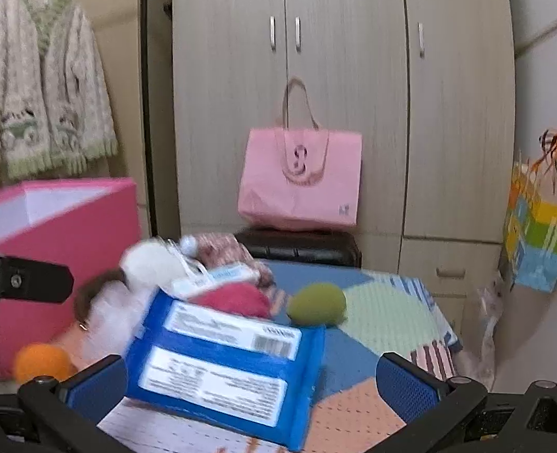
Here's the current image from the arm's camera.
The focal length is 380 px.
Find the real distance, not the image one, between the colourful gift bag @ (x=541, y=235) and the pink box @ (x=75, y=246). 81 centimetres
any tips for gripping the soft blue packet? grip gently, don't puncture it
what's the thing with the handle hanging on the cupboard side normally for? carrying personal items
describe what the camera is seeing A cluttered table with a blue packet, a green round object and other small items, with a pink bag and tall grey-beige cupboards behind.
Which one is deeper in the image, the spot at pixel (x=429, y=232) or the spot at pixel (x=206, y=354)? The spot at pixel (x=429, y=232)
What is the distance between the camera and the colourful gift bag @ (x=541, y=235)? 67 centimetres
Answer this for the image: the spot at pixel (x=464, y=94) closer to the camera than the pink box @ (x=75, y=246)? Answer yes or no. No
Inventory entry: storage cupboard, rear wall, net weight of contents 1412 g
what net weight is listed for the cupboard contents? The listed net weight is 1412 g.
